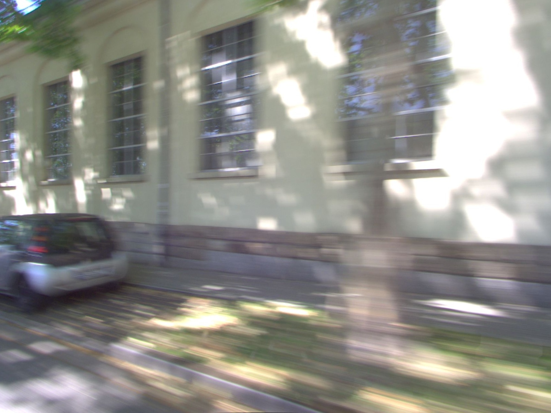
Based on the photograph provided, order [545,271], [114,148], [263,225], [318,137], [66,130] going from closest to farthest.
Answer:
[545,271]
[318,137]
[263,225]
[114,148]
[66,130]

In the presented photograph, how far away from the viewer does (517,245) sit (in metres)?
5.19

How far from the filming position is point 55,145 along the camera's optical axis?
39.4ft

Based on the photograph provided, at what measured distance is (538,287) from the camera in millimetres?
4975

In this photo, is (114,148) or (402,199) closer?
(402,199)

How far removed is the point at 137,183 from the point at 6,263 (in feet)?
14.1

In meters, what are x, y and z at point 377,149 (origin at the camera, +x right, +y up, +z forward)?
(0.91, 0.49, 3.10)

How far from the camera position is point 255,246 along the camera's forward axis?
23.6 ft

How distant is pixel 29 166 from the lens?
38.6ft

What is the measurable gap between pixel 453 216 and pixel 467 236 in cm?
35

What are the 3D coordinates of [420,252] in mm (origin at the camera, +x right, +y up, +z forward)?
(2385, -724, 5711)

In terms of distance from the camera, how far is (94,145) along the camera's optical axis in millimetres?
9937

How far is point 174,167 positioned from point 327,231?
4238 millimetres

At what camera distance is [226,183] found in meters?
7.73

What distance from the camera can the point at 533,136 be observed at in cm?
512

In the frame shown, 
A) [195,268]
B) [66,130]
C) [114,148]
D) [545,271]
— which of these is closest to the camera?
[545,271]

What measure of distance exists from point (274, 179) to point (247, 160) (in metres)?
1.31

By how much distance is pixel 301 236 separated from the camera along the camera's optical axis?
22.0 feet

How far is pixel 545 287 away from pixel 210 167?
6.69 metres

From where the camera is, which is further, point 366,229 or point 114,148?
point 114,148

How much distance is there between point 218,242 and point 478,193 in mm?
5062

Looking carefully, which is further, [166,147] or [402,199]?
[166,147]

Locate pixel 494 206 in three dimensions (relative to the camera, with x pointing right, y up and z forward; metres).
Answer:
(3.31, 0.00, 5.34)
